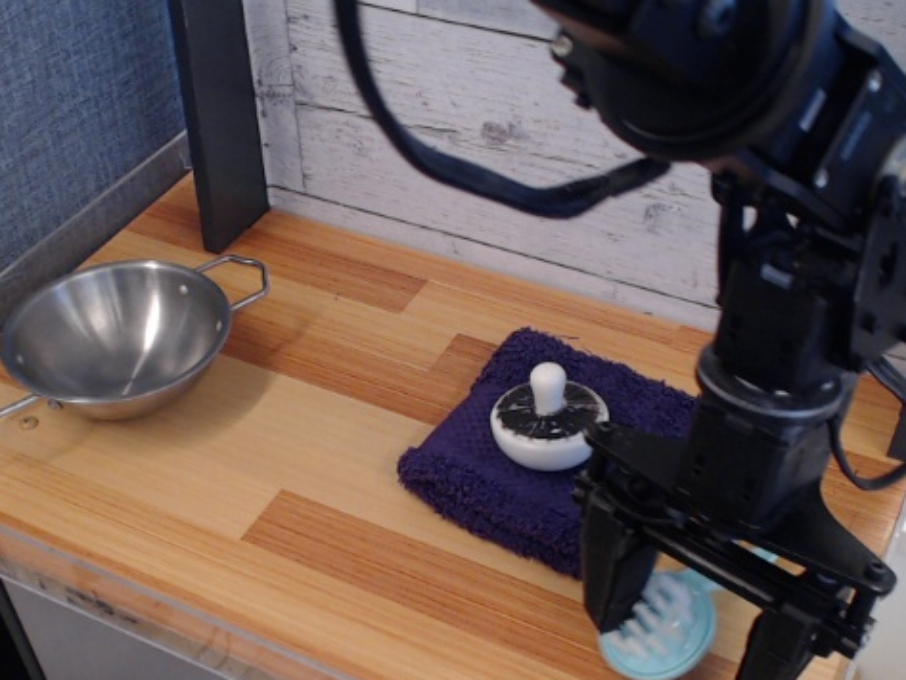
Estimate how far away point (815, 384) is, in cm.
31.5
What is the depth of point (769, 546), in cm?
33.5
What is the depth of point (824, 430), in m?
0.341
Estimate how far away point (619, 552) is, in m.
0.375
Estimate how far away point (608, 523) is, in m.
0.370
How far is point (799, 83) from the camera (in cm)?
21.3
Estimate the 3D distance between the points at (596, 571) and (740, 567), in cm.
5.0
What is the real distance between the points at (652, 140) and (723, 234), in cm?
8.7
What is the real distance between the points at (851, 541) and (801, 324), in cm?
7.6
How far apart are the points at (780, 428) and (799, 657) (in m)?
0.072
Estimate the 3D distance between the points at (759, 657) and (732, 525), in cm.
4.2
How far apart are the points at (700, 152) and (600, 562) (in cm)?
18.1
